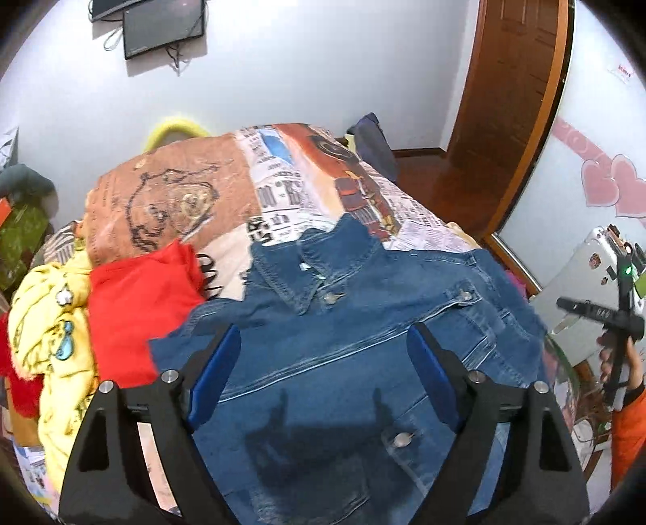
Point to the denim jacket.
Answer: <363, 323>
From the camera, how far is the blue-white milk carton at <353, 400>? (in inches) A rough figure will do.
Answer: not in this picture
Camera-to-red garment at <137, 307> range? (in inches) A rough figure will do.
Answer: approximately 11 inches
